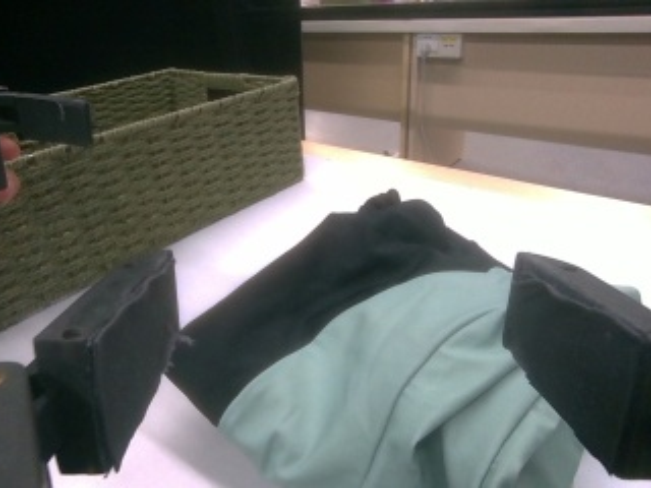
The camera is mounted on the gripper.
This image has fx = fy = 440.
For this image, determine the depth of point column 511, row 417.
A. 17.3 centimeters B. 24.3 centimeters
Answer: A
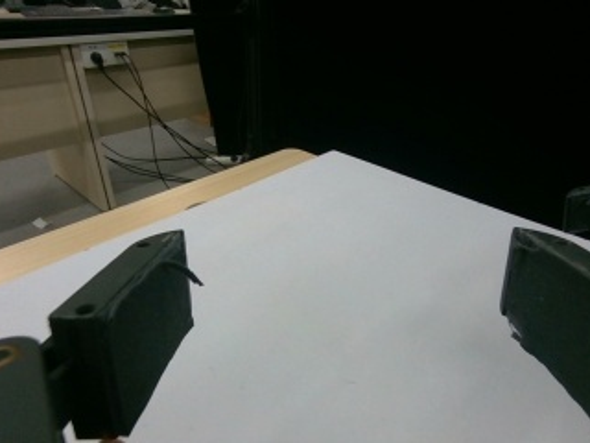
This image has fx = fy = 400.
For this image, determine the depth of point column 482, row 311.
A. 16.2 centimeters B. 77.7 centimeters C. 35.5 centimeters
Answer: C
